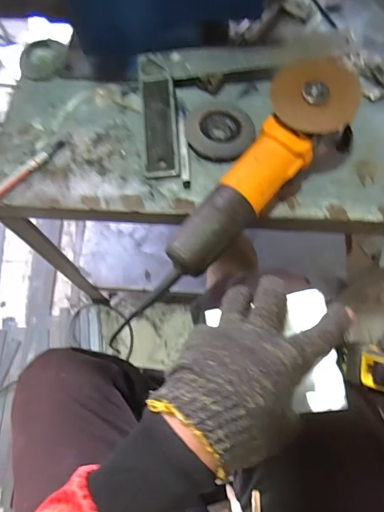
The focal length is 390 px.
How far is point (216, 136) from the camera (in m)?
0.52
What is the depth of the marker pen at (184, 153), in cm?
52.4
